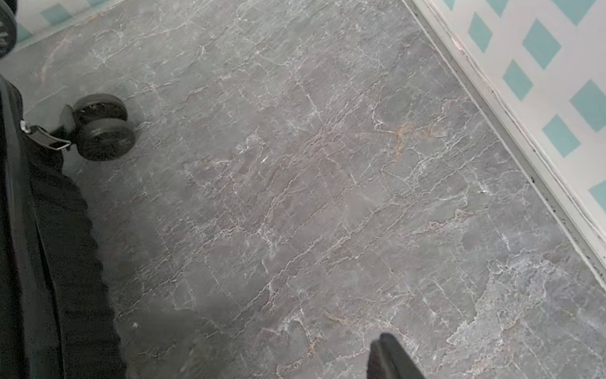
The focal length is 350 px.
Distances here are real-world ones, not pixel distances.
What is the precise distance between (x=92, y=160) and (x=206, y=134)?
12.4cm

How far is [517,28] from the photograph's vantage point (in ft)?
1.010

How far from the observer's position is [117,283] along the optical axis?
12.54 inches

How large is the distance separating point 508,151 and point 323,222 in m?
0.171

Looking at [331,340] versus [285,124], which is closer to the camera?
[331,340]

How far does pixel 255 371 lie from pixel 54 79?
1.273ft

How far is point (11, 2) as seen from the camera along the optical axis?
0.214 meters

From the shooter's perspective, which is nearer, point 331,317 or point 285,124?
point 331,317

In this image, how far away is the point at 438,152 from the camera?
322 mm

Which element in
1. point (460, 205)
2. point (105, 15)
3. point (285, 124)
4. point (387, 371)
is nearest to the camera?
point (387, 371)

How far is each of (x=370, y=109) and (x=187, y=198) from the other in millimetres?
195

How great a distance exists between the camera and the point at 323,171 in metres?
0.329

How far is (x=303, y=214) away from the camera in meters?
0.319

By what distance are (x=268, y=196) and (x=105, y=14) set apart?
0.325 meters

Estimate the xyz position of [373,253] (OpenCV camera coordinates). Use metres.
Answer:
(0.058, 0.049, 0.301)

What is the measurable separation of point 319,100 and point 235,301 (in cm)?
19.4

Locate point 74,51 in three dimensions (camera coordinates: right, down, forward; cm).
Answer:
(-28.5, -16.0, 41.8)

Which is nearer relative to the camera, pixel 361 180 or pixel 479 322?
pixel 479 322

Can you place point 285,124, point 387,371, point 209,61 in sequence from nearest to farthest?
point 387,371 < point 285,124 < point 209,61

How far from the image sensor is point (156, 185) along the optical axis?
346 millimetres

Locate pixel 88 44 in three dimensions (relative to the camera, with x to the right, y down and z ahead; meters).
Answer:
(-0.269, -0.169, 0.419)

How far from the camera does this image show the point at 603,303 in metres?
0.271

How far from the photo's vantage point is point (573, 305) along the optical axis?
273 millimetres
